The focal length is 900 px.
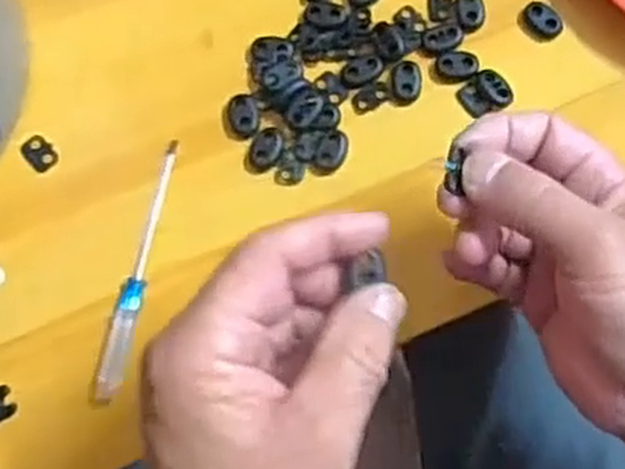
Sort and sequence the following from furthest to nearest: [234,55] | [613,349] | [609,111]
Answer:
[234,55] > [609,111] > [613,349]

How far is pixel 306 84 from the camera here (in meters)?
0.454

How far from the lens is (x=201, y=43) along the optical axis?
1.554 feet

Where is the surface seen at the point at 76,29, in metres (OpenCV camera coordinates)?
(-0.118, -0.105, 0.483)

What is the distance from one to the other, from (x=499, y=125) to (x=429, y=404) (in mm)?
198

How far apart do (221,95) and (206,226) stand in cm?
6.8

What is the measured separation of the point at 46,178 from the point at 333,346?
220 mm

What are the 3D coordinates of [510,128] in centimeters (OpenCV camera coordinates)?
(7.7, -4.1, 34.6)

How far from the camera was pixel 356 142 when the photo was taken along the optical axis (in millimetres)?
451

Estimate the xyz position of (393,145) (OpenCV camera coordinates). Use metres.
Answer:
(0.040, -0.044, 0.449)

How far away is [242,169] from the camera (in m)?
0.458

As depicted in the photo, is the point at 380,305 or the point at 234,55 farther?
the point at 234,55

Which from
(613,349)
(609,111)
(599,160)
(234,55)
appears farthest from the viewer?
(234,55)

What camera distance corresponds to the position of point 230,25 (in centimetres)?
47.3

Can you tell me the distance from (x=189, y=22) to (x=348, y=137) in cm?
10.4

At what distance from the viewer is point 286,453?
0.291m

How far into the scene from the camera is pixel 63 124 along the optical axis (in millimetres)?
476

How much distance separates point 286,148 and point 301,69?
0.042 meters

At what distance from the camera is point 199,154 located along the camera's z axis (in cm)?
46.3

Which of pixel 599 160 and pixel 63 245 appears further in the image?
pixel 63 245

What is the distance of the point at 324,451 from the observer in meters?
0.295

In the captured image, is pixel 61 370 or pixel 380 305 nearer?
pixel 380 305

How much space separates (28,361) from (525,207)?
10.09 inches
